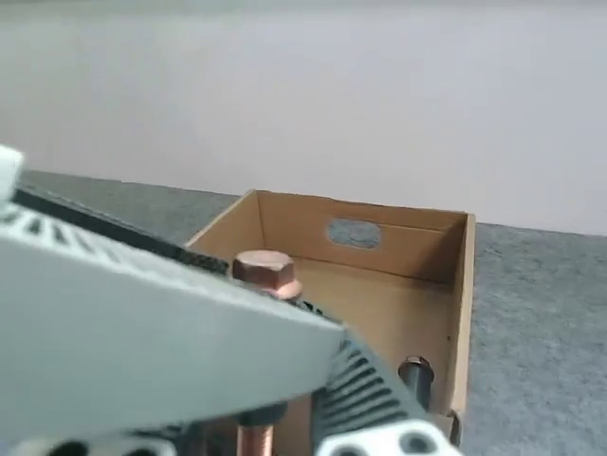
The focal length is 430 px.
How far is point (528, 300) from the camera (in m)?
0.339
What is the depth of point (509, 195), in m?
0.433
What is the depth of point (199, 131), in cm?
52.0
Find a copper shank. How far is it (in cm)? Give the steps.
Position in the image: (253, 442)
Edges: (237, 440), (272, 440)
Apparent size = 272 - 237 = 35 px
Actual size: about 1.0 cm
Depth = focal length * actual size / apparent size = 430 * 1.0 / 35 = 12.3 cm
